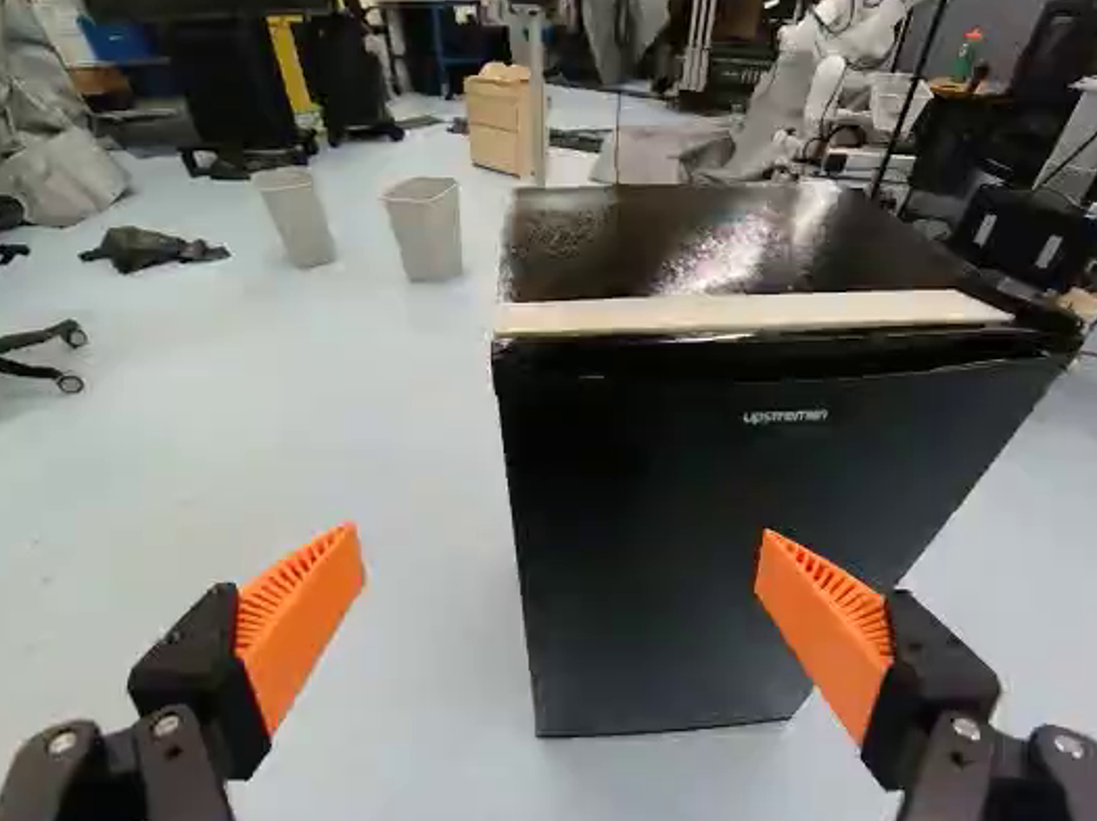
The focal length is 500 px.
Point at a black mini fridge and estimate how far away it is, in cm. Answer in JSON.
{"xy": [734, 362], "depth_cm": 38.7}
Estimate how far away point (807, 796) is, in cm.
79.6
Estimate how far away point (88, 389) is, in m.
1.639
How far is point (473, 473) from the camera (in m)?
1.346
